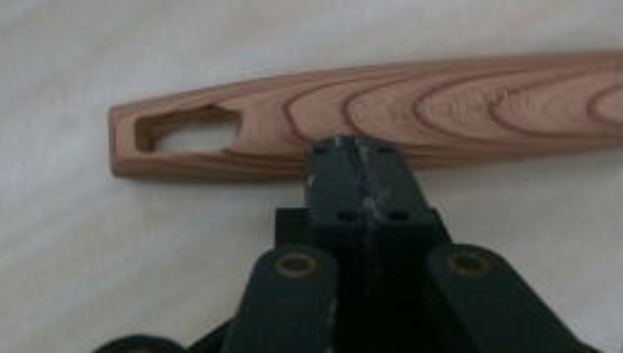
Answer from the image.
the spot at (575, 313) z-depth - 0.128 metres
spatial distance the spot at (136, 240) to the spot at (59, 276) - 0.019 metres
the spot at (59, 276) depth from viewpoint - 0.122 metres
